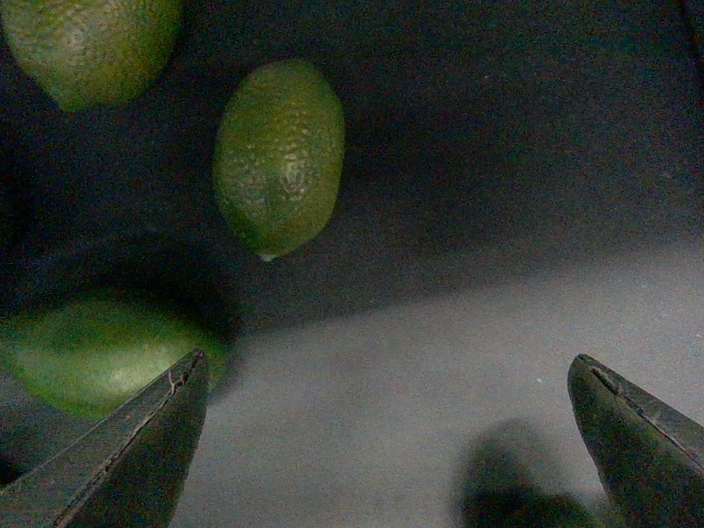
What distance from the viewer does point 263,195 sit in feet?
0.52

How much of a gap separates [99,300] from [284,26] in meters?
0.15

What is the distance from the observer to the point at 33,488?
61mm

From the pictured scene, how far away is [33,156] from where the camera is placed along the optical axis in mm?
212

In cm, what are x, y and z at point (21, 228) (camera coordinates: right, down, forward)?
(-15.9, -2.0, 20.8)

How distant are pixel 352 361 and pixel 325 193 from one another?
7.6cm

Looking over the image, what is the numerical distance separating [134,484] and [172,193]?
0.16 meters

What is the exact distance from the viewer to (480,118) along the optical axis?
20.7cm

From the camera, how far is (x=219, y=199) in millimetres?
168

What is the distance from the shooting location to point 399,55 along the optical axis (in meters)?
0.21

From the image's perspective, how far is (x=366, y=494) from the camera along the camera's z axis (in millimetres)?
187

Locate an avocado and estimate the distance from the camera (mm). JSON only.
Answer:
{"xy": [277, 154], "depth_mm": 158}

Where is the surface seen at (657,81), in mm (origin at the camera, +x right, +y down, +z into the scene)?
(145, -89, 206)

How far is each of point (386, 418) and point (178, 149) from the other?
159 millimetres

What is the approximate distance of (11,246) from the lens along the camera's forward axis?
0.21 m
